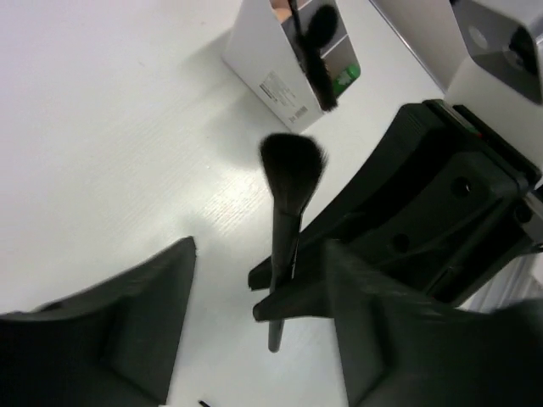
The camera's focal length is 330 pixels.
distance from the spot at 325,302 to the white box at 271,64 (metres): 0.290
camera-to-spot at 269,213 distance (metres): 0.404
measured distance the spot at 265,245 to the spot at 311,340 (metres): 0.125
